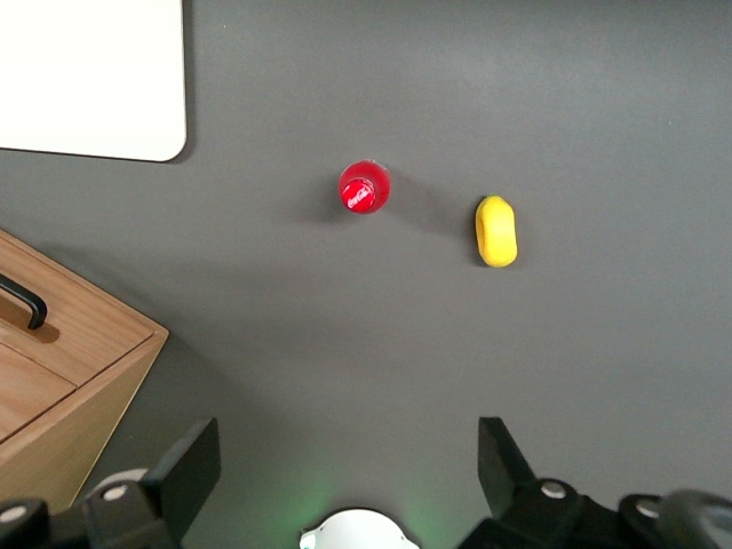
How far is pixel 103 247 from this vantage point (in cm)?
57.0

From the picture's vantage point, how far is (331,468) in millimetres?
656

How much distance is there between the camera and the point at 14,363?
0.418m

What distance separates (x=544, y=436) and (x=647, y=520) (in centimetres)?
60.8

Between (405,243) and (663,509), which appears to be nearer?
(663,509)

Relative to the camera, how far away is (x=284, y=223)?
55.4 centimetres

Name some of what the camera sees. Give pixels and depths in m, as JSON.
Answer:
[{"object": "coke bottle", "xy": [366, 188], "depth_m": 0.366}]

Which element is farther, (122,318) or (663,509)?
(122,318)

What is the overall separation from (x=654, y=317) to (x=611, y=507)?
0.311 m

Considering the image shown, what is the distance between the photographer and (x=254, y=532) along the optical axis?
69.4 centimetres

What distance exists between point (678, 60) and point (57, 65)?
0.711m

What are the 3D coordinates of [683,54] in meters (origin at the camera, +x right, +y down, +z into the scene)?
(0.351, -0.248, 0.491)

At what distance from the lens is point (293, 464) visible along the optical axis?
25.82 inches

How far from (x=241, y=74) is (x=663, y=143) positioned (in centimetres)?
50.2

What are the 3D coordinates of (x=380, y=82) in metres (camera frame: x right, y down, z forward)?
(0.010, -0.221, 0.505)

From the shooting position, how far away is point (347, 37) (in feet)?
1.616

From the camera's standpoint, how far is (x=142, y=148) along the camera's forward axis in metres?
0.530

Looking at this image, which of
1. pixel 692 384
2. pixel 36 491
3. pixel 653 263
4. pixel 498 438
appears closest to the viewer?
pixel 498 438
